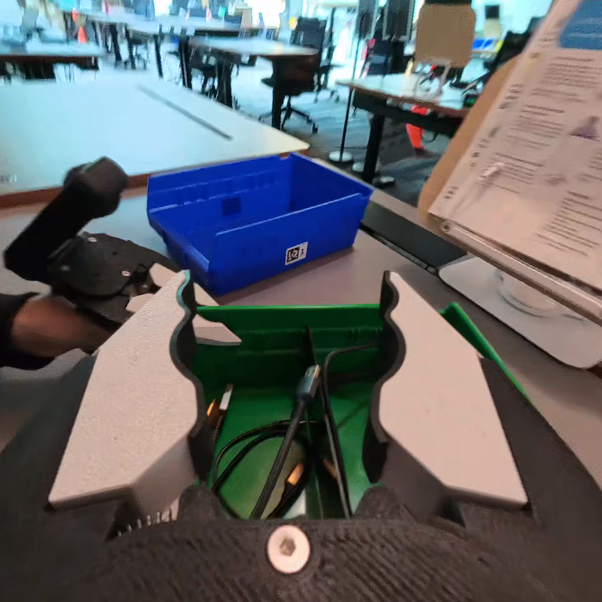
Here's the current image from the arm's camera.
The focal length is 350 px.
What's the depth of the surface at x=365, y=167 in this frame in inches? Roughly is fine. Format: JSON
Answer: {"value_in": 107}
what depth is the surface at x=186, y=407 at
I need it in inches. Roughly is fine. Format: JSON
Answer: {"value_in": 3}
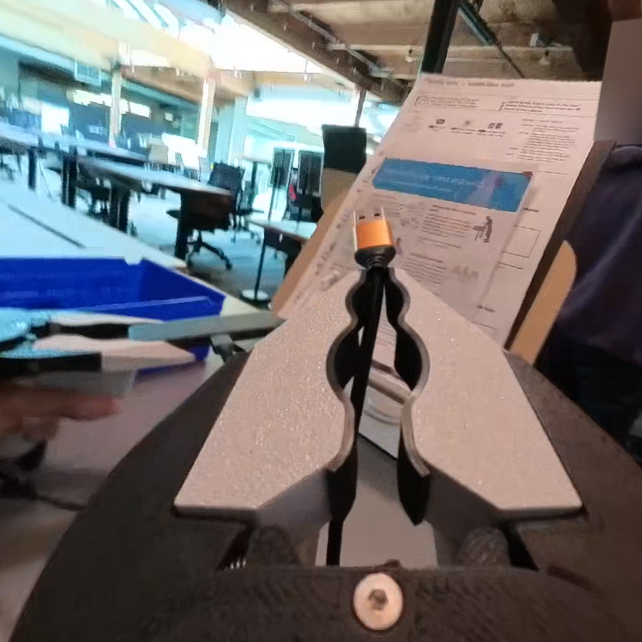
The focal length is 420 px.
What's the depth of the surface at x=521, y=524 in this frame in inches? Roughly is fine. Format: JSON
Answer: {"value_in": 2}
what depth is the surface at x=49, y=385 at
I need it in inches. Roughly is fine. Format: JSON
Answer: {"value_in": 13}
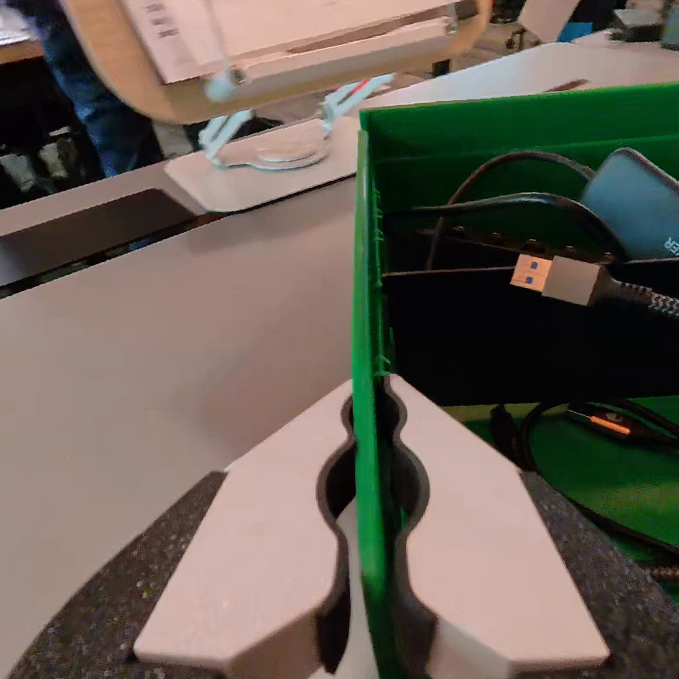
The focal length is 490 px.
What's the depth of the surface at x=633, y=551 in this frame in inches? Roughly is fine. Format: JSON
Answer: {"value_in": 7}
what depth is the surface at x=598, y=43 at
I need it in inches. Roughly is fine. Format: JSON
Answer: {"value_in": 33}
